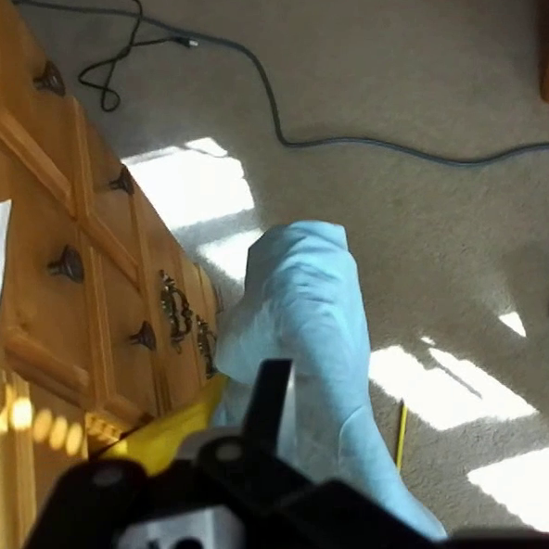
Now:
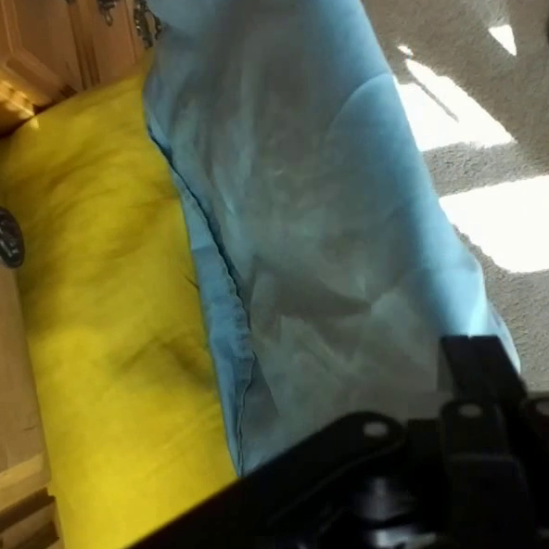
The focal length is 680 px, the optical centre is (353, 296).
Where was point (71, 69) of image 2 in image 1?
[149, 399]
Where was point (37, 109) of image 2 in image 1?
[122, 436]
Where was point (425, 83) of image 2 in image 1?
[448, 367]
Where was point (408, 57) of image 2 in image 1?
[431, 346]
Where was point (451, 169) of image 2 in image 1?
[481, 442]
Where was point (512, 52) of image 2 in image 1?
[522, 334]
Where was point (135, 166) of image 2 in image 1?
hidden
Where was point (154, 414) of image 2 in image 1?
out of view
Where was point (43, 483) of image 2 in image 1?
out of view
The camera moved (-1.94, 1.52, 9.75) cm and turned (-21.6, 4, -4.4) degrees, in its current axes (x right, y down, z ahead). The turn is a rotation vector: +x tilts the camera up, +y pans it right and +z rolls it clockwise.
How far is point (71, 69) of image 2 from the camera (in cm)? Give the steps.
Match in image 1: (149, 399)
Lens distortion: small
Corrected for the turn = (149, 399) rotated by (21.6, -4, 4.4) degrees = (94, 120)
Parallax in y = 120 - 69 = 51 px
Pixels from centre = 120 - 296 = -176 px
Depth = (focal length * move down - pixels from centre * move ahead) / parallax = (680 * 1.52 - (-176) * 9.75) / 51 = (1033.6 - (-1716)) / 51 = 2749.6 / 51 = 53.9 cm
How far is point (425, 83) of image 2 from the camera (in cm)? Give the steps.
Match in image 1: (448, 367)
Lens distortion: small
Corrected for the turn = (448, 367) rotated by (21.6, -4, 4.4) degrees = (406, 112)
Parallax in y = 112 - 83 = 29 px
Pixels from centre = 112 - 296 = -184 px
Depth = (focal length * move down - pixels from centre * move ahead) / parallax = (680 * 1.52 - (-184) * 9.75) / 29 = (1033.6 - (-1794)) / 29 = 2827.6 / 29 = 97.5 cm
